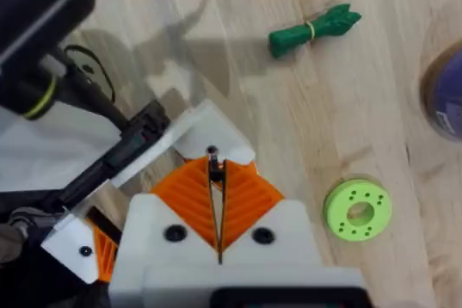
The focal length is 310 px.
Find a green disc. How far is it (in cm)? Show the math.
Location: (358, 203)
Opposite edges: (324, 210), (391, 210)
Apparent size = 391 - 324 = 67 px
Actual size ≈ 8.9 cm
Distance = focal length × actual size / apparent size = 310 × 8.9 / 67 = 41.2 cm
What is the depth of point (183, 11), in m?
0.36
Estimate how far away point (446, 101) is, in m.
0.35
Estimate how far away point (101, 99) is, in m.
0.23
